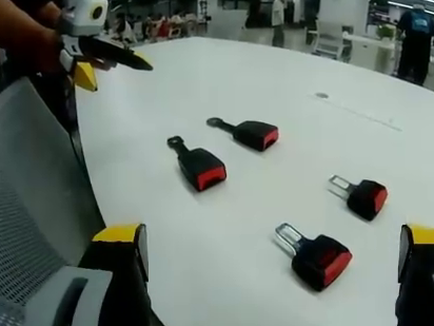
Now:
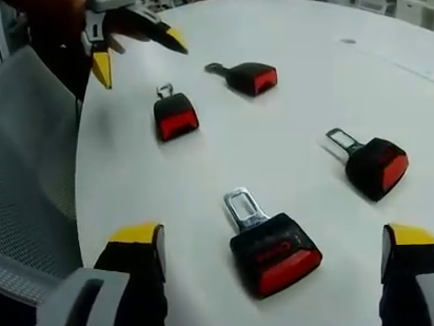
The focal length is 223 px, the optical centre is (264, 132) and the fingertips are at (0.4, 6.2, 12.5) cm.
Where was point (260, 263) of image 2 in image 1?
[321, 266]
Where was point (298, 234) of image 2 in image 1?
[338, 244]
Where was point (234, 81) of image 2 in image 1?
[241, 137]
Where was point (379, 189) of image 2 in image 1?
[373, 212]
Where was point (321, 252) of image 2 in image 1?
[351, 254]
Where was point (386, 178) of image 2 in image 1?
[376, 205]
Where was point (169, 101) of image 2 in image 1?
[193, 156]
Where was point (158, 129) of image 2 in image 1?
[194, 181]
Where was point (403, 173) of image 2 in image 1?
[384, 201]
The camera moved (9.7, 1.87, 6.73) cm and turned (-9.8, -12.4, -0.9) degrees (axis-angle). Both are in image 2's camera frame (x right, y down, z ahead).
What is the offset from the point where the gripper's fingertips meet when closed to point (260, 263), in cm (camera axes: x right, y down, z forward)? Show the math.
In image 1: (321, 266)
Lens distortion: too large to triangulate
Estimated depth: about 12.3 cm
Right of the camera: about -0.3 cm
Down from the camera: about 8.2 cm
Offset = (right, down, depth) - fingertips = (-0.3, 8.2, 12.3) - (0.4, 6.2, 12.5) = (-0.7, 2.0, -0.2) cm
Between the fingers? no
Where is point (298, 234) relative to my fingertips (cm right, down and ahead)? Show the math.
In image 1: (338, 244)
Lens distortion: too large to triangulate
Estimated depth: about 13.8 cm
Right of the camera: about 2.3 cm
Down from the camera: about 6.9 cm
Offset = (right, down, depth) - fingertips = (2.3, 6.9, 13.8) - (0.4, 6.2, 12.5) = (1.9, 0.7, 1.3) cm
Between the fingers? maybe
